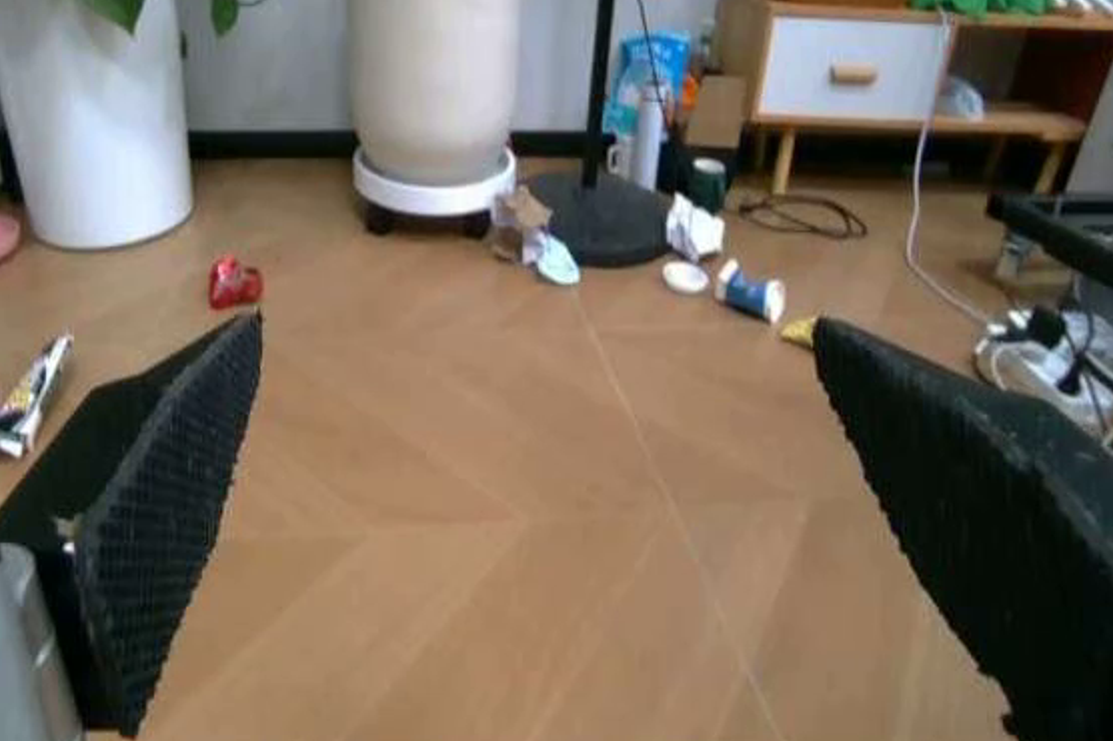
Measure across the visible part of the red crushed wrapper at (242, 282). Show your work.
Actual size ≈ 10.8 cm
Edge pixels: (209, 282), (263, 282)
Size in the image = 263 - 209 = 54 px
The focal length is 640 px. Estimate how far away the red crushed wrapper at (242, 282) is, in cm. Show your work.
Distance from the camera = focal length · actual size / size in the image = 640 · 10.8 / 54 = 128.0 cm
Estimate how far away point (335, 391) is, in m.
1.05
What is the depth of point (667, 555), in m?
0.82
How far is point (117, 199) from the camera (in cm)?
137.2
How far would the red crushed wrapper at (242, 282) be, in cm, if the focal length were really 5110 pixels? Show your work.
Distance from the camera = focal length · actual size / size in the image = 5110 · 10.8 / 54 = 1022.0 cm
